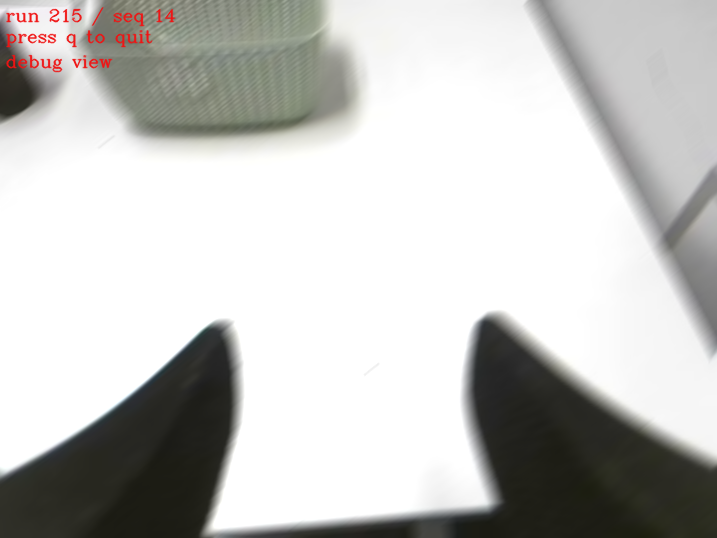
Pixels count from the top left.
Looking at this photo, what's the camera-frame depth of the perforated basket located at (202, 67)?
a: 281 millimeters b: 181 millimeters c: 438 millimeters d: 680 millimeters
c
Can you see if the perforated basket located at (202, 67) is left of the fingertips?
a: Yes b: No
a
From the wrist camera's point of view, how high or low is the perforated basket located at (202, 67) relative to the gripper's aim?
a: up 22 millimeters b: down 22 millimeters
a
